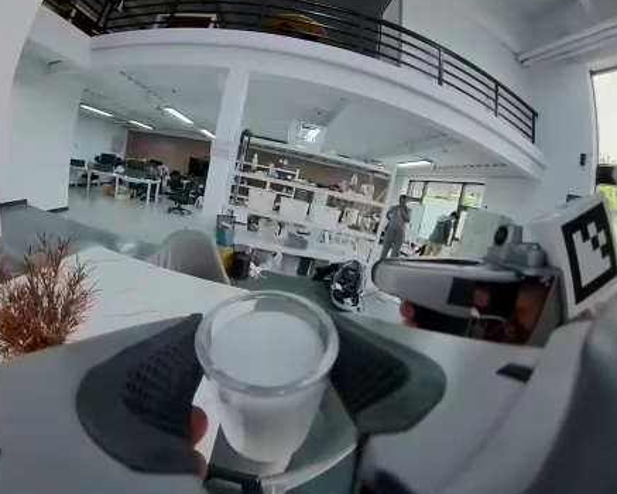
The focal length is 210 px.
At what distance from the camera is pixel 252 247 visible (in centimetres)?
236.6

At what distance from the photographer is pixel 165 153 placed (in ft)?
15.18

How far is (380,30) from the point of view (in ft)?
6.74

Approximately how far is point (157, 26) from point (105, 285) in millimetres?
3785

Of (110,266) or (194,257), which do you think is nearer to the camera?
(110,266)

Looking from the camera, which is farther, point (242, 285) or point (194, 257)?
point (242, 285)

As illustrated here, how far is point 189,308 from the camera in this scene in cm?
57.1

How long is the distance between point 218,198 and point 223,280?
5.005 ft

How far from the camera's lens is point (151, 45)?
4.704 feet

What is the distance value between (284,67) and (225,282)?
235.3 cm

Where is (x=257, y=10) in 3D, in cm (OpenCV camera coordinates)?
(-50.9, -319.0, 177.7)

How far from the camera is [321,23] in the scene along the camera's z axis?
78.32 inches

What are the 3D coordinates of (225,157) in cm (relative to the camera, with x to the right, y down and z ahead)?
(-89.6, -97.9, 206.8)

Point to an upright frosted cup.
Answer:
(266, 373)

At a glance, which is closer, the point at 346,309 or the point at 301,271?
the point at 346,309

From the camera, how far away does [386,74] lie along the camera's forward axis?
6.546 feet

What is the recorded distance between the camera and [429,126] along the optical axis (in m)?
2.55

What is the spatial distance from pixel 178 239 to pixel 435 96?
3.19 m
